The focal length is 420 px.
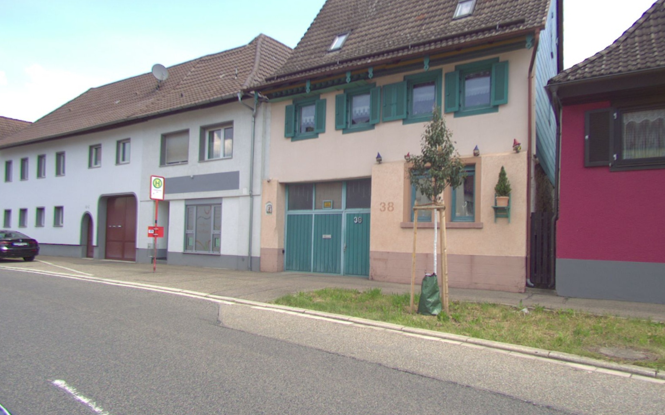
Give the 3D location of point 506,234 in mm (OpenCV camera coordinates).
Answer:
(4082, 630, 9653)

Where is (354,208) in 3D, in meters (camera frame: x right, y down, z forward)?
(0.69, 0.03, 12.73)

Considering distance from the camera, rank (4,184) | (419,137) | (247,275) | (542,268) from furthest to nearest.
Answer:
(4,184) > (247,275) > (419,137) > (542,268)

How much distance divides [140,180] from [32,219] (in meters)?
9.99

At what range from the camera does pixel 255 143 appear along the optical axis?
14605 mm

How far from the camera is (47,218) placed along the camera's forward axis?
74.6 feet

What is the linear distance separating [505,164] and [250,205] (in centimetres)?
856

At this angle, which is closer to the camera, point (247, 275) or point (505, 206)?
point (505, 206)

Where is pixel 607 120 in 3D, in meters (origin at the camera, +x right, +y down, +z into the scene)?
(5.74, -1.77, 8.55)

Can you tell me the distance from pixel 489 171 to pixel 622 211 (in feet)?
9.43

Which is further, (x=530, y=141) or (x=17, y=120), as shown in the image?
(x=17, y=120)

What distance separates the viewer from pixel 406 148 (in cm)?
1150

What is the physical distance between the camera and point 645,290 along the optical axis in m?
8.01

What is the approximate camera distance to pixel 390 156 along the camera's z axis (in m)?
11.8

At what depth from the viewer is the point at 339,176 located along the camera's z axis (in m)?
12.7

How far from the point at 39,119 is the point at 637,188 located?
99.5 feet

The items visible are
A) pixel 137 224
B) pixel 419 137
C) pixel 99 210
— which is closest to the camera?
pixel 419 137

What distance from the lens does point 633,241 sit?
323 inches

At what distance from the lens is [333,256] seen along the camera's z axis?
42.8 ft

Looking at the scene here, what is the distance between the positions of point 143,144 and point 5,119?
1841 centimetres

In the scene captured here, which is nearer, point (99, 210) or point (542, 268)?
point (542, 268)

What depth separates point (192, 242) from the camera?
16.5 metres

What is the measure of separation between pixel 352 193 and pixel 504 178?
467cm
